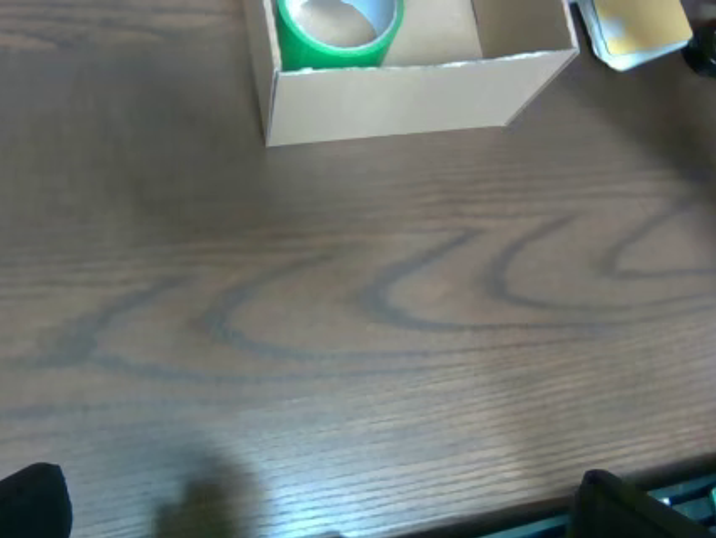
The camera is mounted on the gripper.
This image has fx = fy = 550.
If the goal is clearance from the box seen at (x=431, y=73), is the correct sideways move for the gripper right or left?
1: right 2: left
2
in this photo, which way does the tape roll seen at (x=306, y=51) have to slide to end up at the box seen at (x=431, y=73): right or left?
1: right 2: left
1
